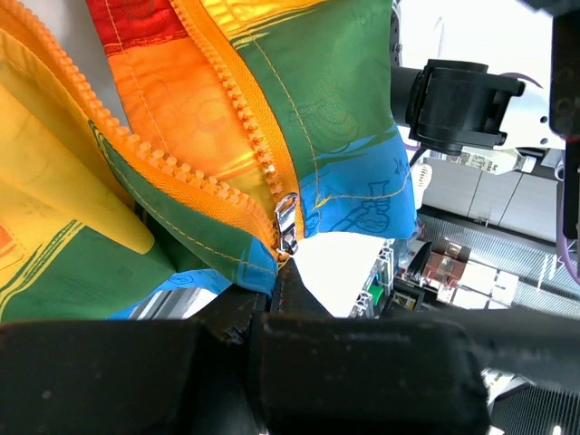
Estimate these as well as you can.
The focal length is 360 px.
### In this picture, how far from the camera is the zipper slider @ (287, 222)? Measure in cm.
11

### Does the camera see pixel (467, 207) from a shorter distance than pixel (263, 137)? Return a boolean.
False

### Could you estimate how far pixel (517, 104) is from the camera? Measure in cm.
33

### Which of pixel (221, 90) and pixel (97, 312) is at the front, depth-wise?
pixel (221, 90)

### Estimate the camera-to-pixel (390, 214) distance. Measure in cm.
13

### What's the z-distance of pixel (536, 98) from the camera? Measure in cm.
32

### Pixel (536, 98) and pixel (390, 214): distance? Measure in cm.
29

